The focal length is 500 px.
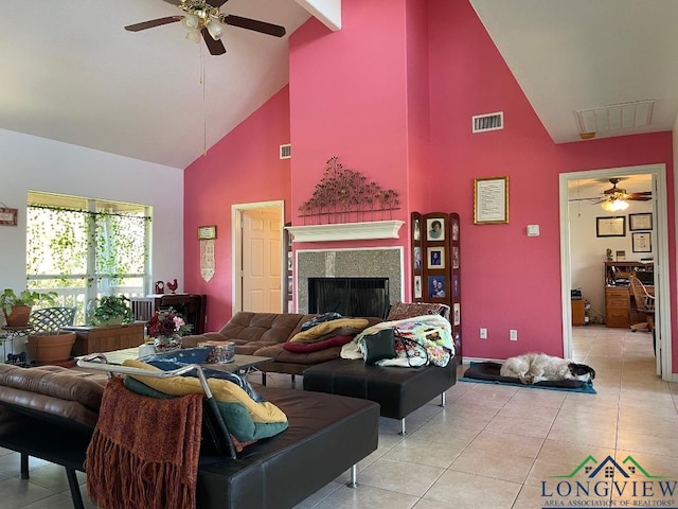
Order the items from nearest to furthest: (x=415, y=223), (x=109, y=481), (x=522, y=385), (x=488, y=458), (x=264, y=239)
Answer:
(x=109, y=481), (x=488, y=458), (x=522, y=385), (x=415, y=223), (x=264, y=239)

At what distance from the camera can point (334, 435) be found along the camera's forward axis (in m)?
2.23

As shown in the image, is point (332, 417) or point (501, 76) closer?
point (332, 417)

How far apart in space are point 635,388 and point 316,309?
3.40 meters

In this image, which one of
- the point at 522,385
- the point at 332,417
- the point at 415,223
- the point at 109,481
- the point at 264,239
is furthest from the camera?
the point at 264,239

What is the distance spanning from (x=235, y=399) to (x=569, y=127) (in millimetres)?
4323

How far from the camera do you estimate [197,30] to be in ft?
13.5

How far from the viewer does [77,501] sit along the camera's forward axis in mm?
2244

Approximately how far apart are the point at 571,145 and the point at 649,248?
5149mm

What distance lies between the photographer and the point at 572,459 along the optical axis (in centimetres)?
291

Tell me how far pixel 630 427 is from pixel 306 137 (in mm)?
4496

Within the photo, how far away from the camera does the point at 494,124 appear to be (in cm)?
574

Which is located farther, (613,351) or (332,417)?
(613,351)

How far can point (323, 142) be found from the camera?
238 inches

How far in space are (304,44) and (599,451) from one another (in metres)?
5.37

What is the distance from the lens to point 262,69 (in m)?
6.76

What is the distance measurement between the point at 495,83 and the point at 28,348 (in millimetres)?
5951

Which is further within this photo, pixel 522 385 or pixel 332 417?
pixel 522 385

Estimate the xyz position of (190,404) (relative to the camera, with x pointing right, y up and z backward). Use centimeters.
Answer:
(-51, -51, -171)

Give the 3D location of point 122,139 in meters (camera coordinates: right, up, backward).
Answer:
(-2.93, 1.55, -6.75)

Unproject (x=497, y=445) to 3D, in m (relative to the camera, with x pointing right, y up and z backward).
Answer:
(1.00, -1.21, -3.16)

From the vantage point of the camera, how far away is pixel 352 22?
231 inches

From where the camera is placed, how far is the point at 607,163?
518 centimetres
